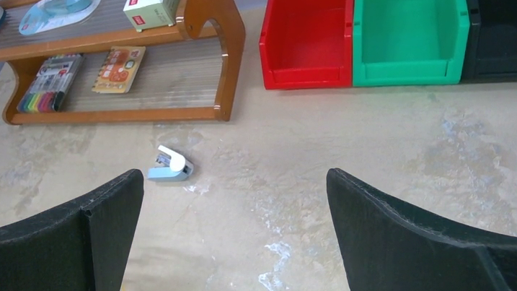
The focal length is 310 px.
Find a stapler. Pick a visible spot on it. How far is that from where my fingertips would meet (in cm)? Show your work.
Where the fingertips would meet: at (233, 174), depth ≈ 15.0 cm
Stapler: at (177, 170), depth ≈ 44.7 cm
Ahead = object depth − fingertip depth = 44.7 − 15.0 = 29.7 cm
Right of the fingertips ≈ -8.4 cm
Down from the fingertips ≈ 2.4 cm
Distance = √(ahead² + right² + down²) = √(29.7² + (-8.4)² + 2.4²) = 31.0 cm
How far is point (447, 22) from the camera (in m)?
0.39
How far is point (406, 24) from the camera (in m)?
0.45
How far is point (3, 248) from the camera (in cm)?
6.1
